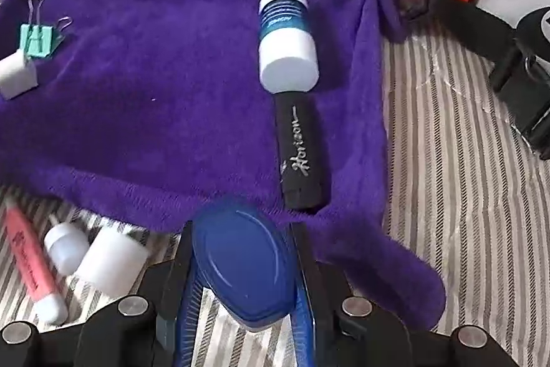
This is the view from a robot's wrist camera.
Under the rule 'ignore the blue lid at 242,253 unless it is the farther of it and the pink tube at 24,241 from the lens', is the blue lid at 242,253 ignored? yes
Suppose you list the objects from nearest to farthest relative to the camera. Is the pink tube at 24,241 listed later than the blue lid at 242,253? yes
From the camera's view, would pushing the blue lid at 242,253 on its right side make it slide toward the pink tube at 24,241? yes
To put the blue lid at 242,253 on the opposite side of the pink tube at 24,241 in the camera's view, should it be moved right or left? left
